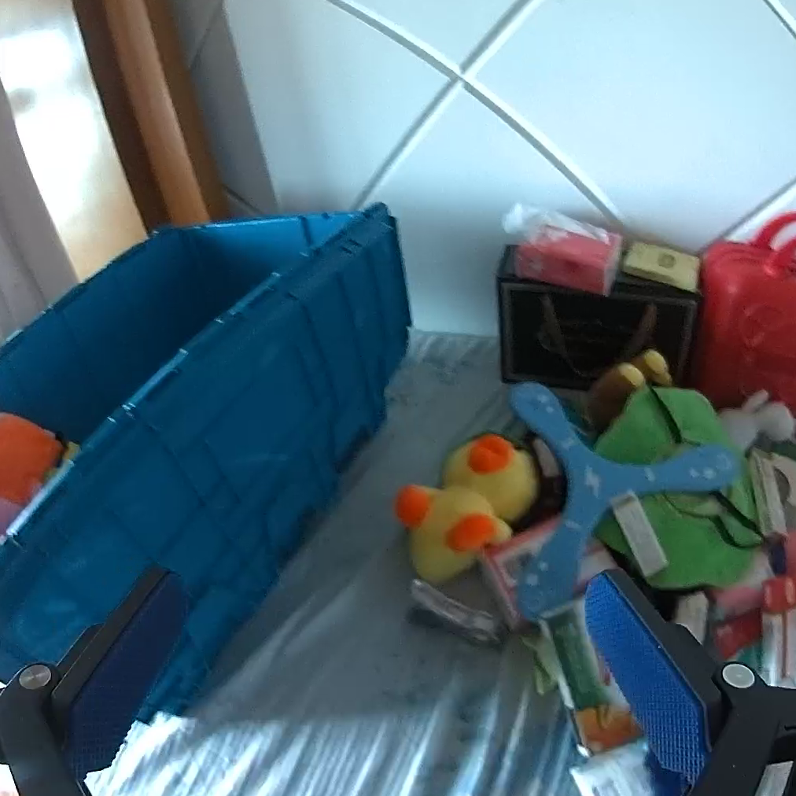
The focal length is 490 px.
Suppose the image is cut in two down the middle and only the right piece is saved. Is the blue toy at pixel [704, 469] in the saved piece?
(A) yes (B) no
(A)

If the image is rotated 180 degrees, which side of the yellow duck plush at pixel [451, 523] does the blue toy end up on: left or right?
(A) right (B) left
(B)

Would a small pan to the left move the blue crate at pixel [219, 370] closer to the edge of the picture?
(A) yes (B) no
(B)

